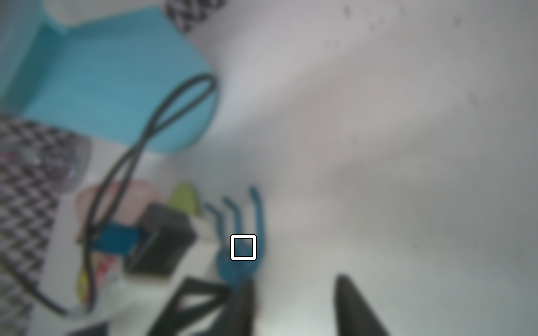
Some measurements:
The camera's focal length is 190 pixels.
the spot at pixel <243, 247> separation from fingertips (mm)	130
